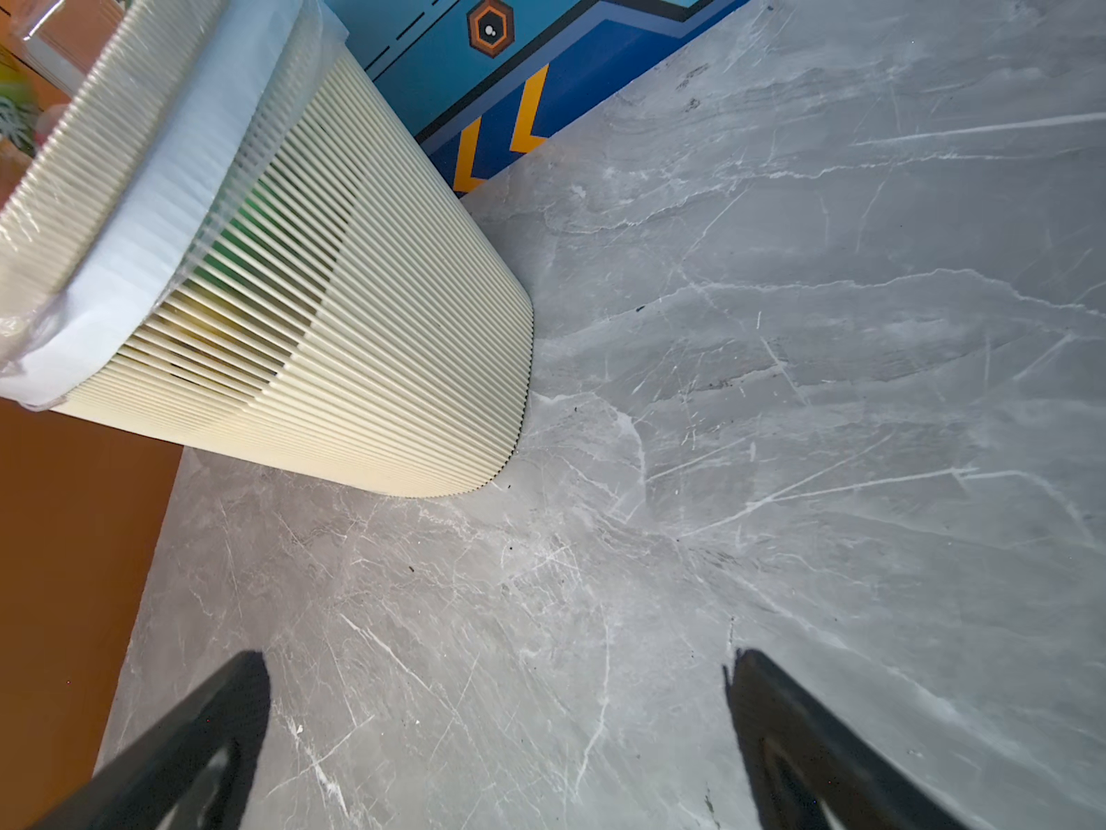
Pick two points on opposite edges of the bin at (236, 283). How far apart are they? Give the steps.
Physical size ≈ 29.9 cm
Edge pixels: (30, 169), (521, 287)
Size in the image = √((521 - 30)² + (287 - 169)²) = 505 px
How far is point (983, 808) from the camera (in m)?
0.18
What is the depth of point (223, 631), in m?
0.52
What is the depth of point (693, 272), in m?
0.34
